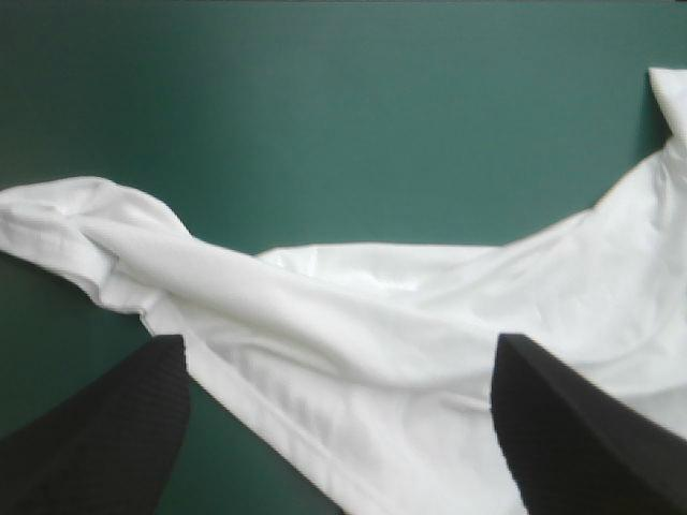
Of the spot at 145,433 and the spot at 468,467, the one in front from the camera's view is the spot at 145,433.
Seen from the camera, the spot at 540,88 lies at a depth of 51.5 cm.
In this image, the depth of the spot at 597,436 is roughly 7.7 cm.
Compared with the spot at 83,456, the spot at 286,406 is farther from the lens by 28.7 cm.
